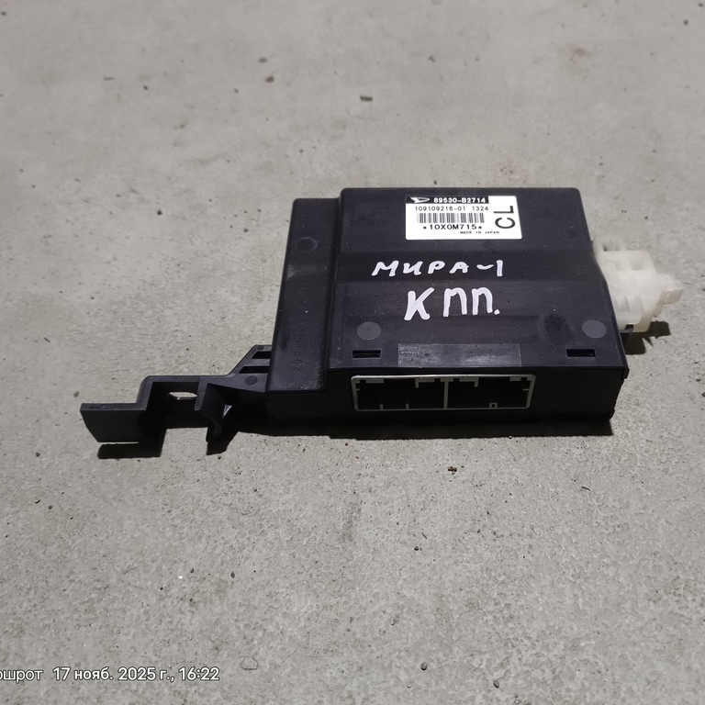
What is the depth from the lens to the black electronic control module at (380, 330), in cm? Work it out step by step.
Edges: (79, 409), (627, 376)
Physical size across the view ≈ 24.2 cm
Apparent size = √((627 - 79)² + (409 - 376)²) = 549 px
Focal length ≈ 680 px
Depth = focal length · physical size / apparent size = 680 · 24.2 / 549 = 30.0 cm
